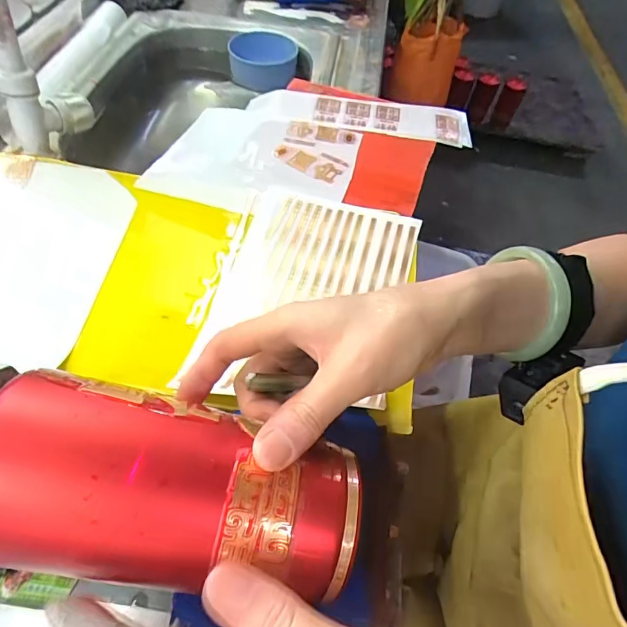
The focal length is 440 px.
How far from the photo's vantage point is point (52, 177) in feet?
1.529

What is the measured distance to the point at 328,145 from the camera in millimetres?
540

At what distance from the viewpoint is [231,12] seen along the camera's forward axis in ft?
2.604

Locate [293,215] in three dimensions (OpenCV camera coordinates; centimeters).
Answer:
(-2.1, -10.0, 45.1)

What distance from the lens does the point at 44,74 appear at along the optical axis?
0.601 meters

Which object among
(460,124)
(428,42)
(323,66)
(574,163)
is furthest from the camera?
(574,163)

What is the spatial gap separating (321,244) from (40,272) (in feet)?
0.969

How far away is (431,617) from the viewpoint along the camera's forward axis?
328 mm

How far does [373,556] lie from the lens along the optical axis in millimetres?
260

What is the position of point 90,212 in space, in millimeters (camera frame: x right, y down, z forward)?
(-237, -107, 470)

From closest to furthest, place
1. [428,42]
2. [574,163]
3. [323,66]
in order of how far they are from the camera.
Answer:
[323,66]
[428,42]
[574,163]

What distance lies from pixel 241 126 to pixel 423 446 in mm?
430

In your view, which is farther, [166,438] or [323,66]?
[323,66]

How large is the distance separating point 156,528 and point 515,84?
7.643 ft

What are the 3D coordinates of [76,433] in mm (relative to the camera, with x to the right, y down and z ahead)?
(-104, 53, 194)

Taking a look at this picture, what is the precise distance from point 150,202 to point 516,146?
206.1cm

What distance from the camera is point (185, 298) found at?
0.388m

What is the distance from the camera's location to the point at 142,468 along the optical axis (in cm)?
19.6

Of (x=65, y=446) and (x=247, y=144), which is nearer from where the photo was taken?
(x=65, y=446)

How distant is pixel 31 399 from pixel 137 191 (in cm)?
32.5

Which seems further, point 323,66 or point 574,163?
point 574,163

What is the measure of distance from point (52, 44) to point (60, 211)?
29.2 centimetres

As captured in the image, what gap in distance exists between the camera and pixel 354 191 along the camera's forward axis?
48.9cm
